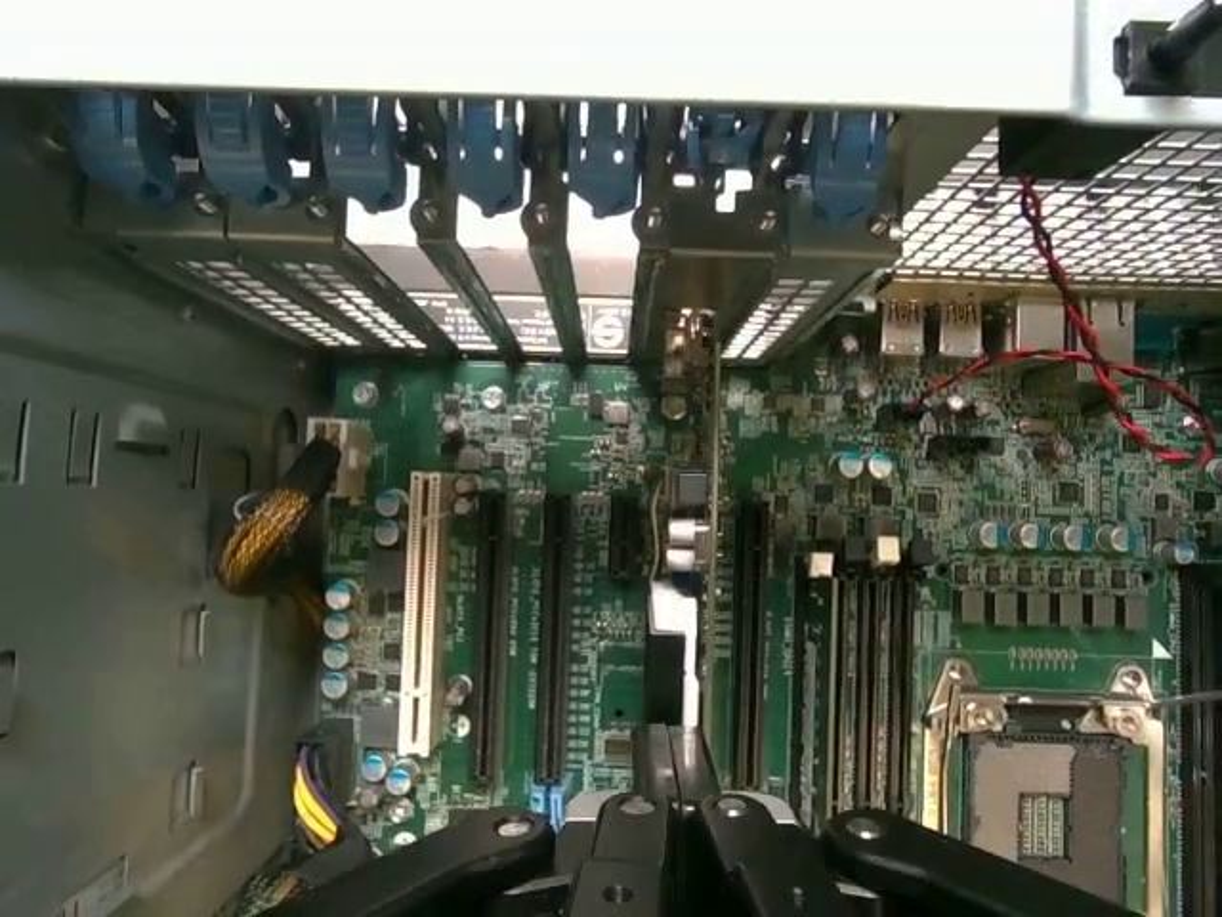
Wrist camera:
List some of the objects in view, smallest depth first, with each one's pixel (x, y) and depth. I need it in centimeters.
- blue plastic latch: [846, 151], 12.1 cm
- blue plastic latch: [241, 138], 12.1 cm
- blue plastic latch: [602, 138], 12.2 cm
- blue plastic latch: [484, 138], 12.2 cm
- blue plastic latch: [121, 142], 12.2 cm
- blue plastic latch: [363, 161], 12.4 cm
- white PCI slot: [421, 688], 22.8 cm
- cylindrical capacitor: [337, 684], 23.1 cm
- cylindrical capacitor: [1070, 537], 23.3 cm
- cylindrical capacitor: [337, 656], 23.3 cm
- cylindrical capacitor: [1182, 553], 23.4 cm
- cylindrical capacitor: [1024, 535], 23.4 cm
- cylindrical capacitor: [337, 625], 23.4 cm
- cylindrical capacitor: [984, 533], 23.5 cm
- cylindrical capacitor: [342, 595], 23.5 cm
- cylindrical capacitor: [390, 503], 23.7 cm
- black PCIe slot: [751, 530], 23.7 cm
- black memory slot: [491, 631], 23.7 cm
- black PCIe slot: [556, 568], 23.9 cm

